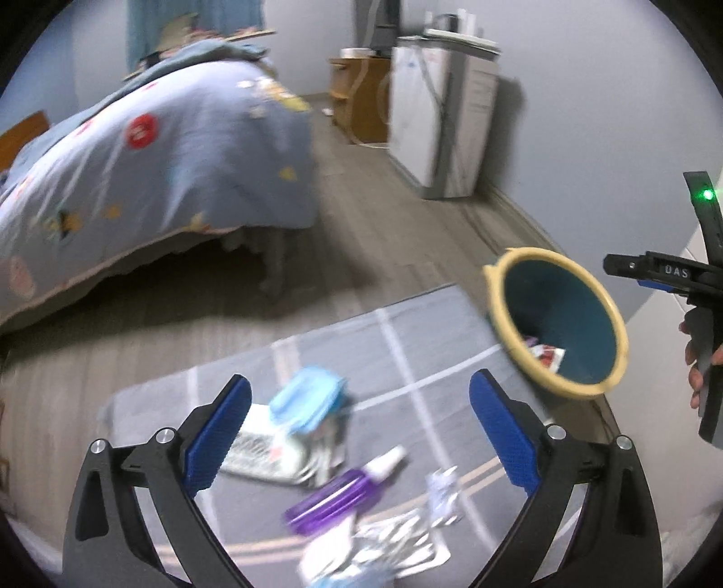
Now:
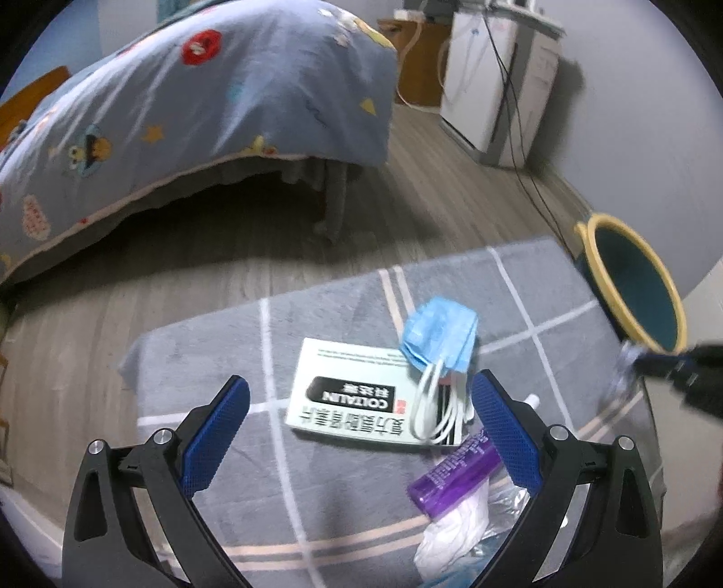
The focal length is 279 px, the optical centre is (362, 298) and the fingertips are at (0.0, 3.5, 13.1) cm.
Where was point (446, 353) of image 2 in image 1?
[299, 417]
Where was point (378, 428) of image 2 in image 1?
[259, 467]
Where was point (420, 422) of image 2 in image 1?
[289, 465]
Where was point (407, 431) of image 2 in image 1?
[280, 471]
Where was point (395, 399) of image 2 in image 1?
[272, 446]
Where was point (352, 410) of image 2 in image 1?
[243, 453]
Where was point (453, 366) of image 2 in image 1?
[301, 428]
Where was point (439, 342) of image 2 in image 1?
[298, 407]
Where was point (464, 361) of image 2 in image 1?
[314, 423]
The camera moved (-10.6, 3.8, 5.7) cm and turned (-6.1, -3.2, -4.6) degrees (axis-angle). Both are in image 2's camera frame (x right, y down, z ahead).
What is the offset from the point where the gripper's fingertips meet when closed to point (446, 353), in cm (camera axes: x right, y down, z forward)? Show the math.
Same point in image 1: (299, 417)
Lens distortion: too large to triangulate
Depth by eye ≈ 18.1 cm
Right of the camera ≈ 5.7 cm
Down from the camera ≈ 3.7 cm
Offset = (right, down, depth) − fingertips = (5.7, 3.7, 18.1) − (0.0, 3.5, 13.1) = (5.7, 0.2, 5.0) cm
Is that point where the fingertips would close? no
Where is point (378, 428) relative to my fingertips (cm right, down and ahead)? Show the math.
Same point in image 1: (259, 467)
Lens distortion: too large to triangulate
Depth by eye ≈ 17.8 cm
Right of the camera ≈ 1.1 cm
Down from the camera ≈ 8.9 cm
Offset = (right, down, depth) − fingertips = (1.1, 8.9, 17.8) − (0.0, 3.5, 13.1) = (1.1, 5.4, 4.7) cm
Is that point where the fingertips would close? no
